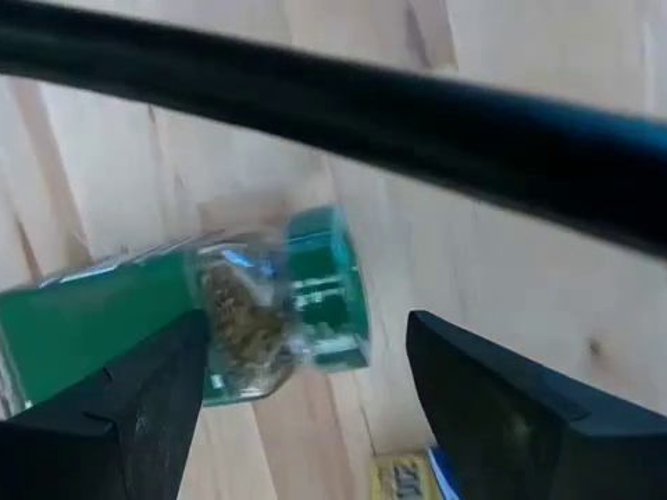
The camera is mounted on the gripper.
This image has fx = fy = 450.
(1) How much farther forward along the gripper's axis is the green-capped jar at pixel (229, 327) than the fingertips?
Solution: Still 0.006 meters.
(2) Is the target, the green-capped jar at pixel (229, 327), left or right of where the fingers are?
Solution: From what I can see, left.
